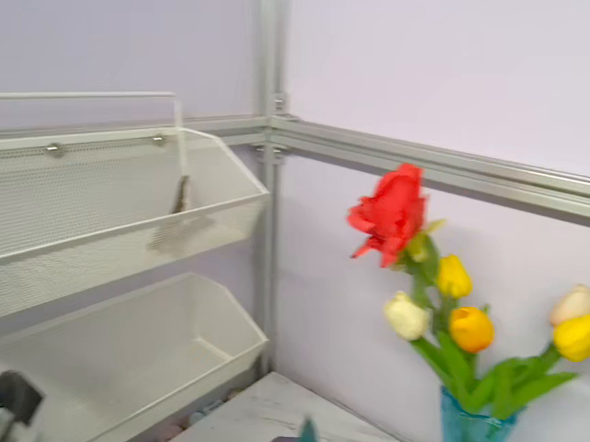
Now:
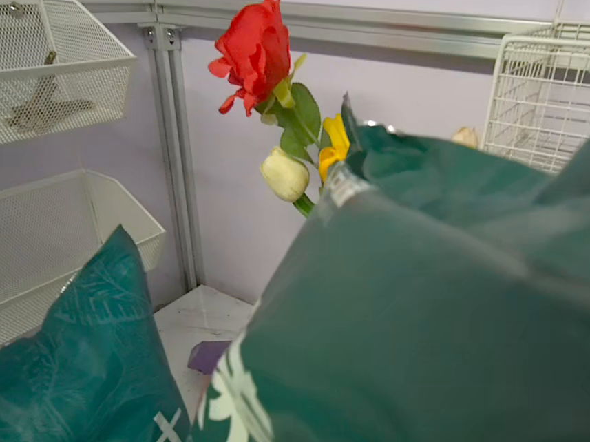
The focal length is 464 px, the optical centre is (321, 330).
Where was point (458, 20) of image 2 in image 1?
[575, 182]
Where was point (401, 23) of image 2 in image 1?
[515, 177]
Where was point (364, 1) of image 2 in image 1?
[477, 150]
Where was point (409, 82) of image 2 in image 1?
[517, 225]
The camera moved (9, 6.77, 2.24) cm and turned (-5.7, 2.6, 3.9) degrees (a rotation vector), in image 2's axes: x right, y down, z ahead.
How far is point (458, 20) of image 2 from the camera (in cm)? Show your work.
Match in image 1: (575, 182)
Lens distortion: small, but non-square pixels can throw off triangulation
Depth ≈ 41.7 cm
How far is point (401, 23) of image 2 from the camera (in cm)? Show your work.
Match in image 1: (515, 177)
Lens distortion: small, but non-square pixels can throw off triangulation
Depth ≈ 44.3 cm
